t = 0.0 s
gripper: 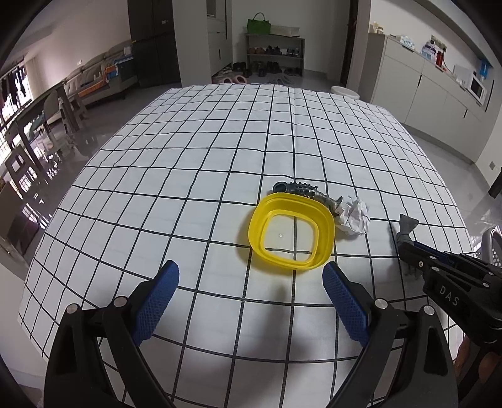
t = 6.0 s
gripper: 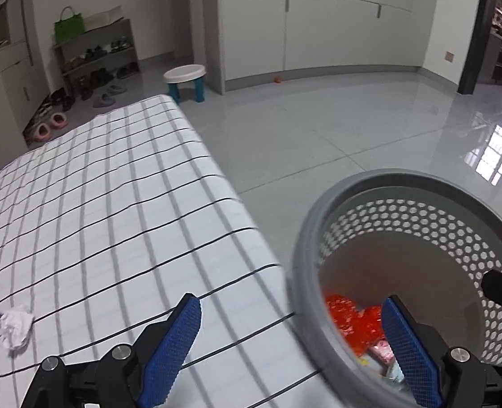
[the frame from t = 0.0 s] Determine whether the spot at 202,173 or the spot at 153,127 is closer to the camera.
spot at 202,173
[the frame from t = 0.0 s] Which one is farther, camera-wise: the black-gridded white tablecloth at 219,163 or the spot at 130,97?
spot at 130,97
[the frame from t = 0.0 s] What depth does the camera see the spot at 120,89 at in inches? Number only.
67.8
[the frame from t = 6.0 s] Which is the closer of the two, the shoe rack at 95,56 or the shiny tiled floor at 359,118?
shiny tiled floor
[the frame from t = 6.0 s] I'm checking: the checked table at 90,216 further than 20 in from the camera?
no
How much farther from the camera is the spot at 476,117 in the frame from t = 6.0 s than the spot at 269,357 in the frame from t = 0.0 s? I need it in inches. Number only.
54.7
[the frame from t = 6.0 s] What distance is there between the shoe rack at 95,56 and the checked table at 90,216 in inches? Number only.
104.2
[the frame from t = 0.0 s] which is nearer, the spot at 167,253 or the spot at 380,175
spot at 167,253
